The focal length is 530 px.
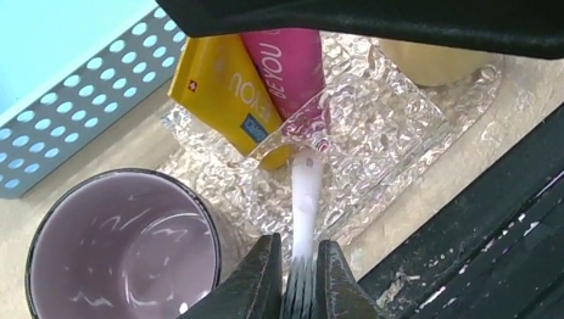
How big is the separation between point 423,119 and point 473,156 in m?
0.093

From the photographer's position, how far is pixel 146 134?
34.9cm

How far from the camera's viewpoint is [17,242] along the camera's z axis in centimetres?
34.5

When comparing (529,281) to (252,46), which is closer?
(252,46)

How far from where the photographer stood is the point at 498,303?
0.949 feet

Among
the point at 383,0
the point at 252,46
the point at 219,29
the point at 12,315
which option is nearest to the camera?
the point at 383,0

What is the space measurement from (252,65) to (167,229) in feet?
0.404

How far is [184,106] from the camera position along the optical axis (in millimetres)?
192

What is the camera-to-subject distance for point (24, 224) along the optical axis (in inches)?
13.68

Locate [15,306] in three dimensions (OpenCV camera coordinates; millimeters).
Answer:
(-163, 90, 336)

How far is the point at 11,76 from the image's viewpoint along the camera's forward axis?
0.372 meters

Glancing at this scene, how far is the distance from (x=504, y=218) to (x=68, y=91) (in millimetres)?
256

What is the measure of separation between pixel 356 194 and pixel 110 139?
18.6 cm

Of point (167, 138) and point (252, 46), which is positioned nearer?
point (252, 46)

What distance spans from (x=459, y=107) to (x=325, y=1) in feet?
0.851

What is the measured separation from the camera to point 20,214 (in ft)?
1.146

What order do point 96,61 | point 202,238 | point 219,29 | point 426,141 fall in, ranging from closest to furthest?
point 219,29 < point 426,141 < point 96,61 < point 202,238

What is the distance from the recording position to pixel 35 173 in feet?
1.103

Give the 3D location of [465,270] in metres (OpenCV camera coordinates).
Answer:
(0.108, 0.065, 0.298)

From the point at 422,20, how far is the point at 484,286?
0.258 m

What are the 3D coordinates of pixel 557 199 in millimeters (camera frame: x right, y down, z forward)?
(164, 24, 299)

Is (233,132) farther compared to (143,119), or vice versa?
(143,119)

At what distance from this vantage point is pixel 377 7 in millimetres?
79
